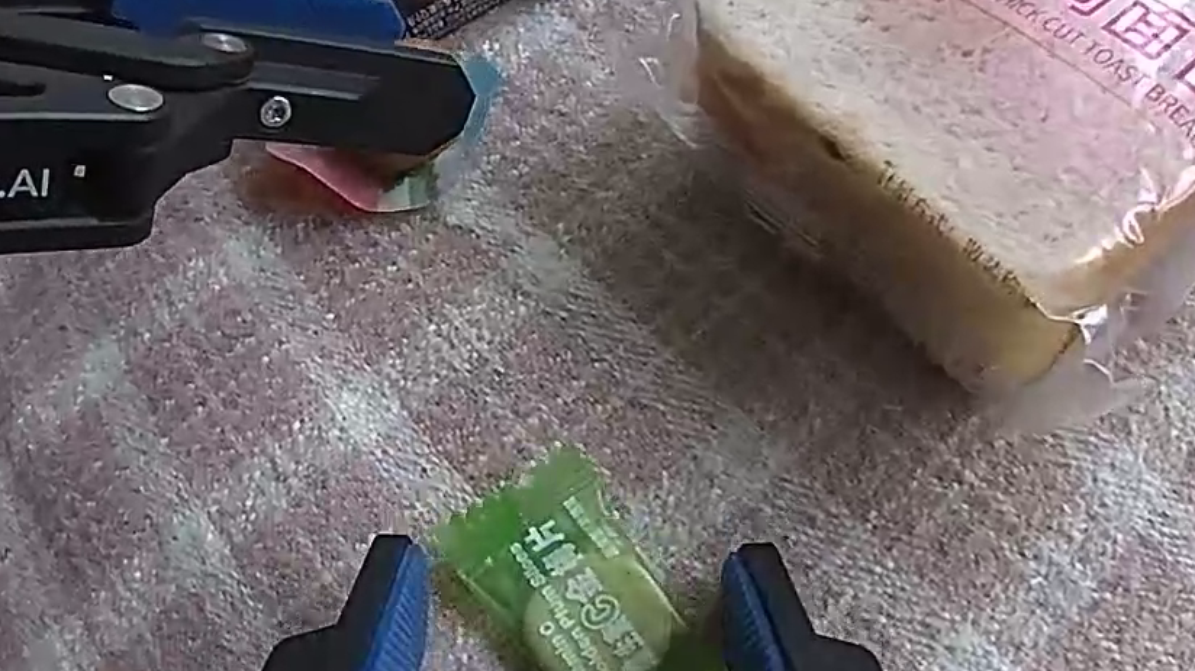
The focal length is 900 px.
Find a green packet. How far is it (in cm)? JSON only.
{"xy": [544, 558], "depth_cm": 13.0}
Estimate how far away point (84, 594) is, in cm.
14.4
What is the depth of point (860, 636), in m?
0.12
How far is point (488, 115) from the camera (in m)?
0.18
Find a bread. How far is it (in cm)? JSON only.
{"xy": [923, 113], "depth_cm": 11.6}
